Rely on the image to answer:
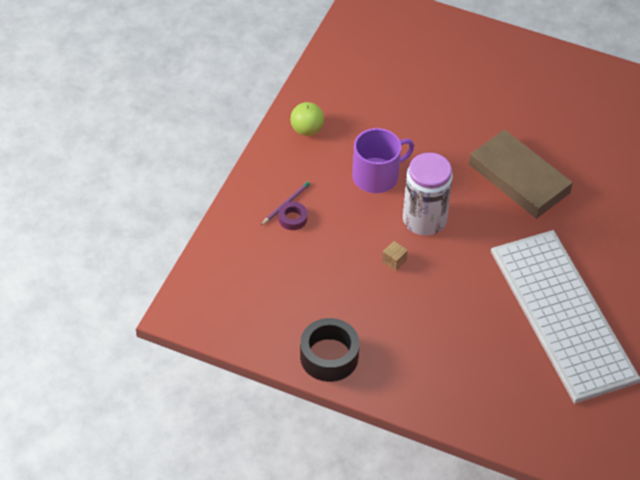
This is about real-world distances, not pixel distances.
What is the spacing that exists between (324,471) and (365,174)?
740mm

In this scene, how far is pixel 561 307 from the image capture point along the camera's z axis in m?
2.954

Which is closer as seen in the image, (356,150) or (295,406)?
(356,150)

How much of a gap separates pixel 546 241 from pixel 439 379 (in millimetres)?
371

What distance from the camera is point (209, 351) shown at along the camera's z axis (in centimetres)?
290.1

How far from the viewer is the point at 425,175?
2.962m

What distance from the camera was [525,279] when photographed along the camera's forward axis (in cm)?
299.4

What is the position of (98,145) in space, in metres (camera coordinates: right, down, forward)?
(-0.554, -0.236, 4.039)

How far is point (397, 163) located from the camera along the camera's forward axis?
309.6 cm

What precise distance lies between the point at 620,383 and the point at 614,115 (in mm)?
654

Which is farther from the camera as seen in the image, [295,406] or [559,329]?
[295,406]

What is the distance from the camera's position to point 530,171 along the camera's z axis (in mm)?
3130

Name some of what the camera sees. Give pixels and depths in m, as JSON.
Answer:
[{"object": "block", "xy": [394, 256], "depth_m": 2.998}]

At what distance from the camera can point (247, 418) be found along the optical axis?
356.2 centimetres

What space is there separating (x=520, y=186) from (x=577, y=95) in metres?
0.308

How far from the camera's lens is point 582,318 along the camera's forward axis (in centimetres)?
294.0

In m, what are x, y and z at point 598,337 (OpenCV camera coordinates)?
(0.503, 0.176, 2.916)

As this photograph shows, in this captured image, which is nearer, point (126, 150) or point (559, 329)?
point (559, 329)
